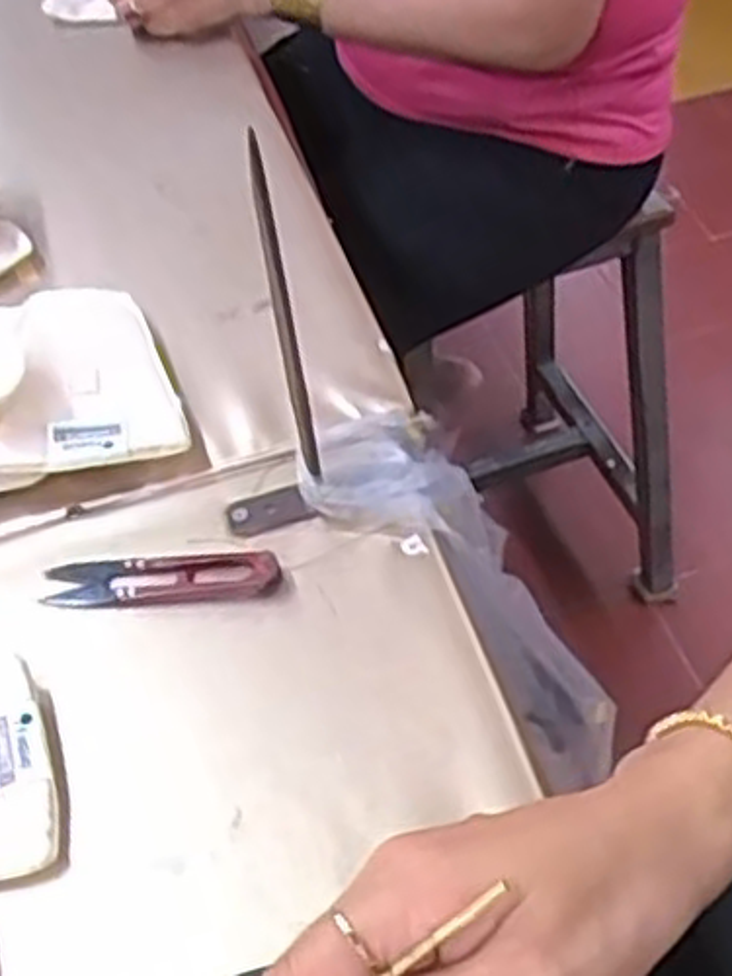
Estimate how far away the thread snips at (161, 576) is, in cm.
51.6
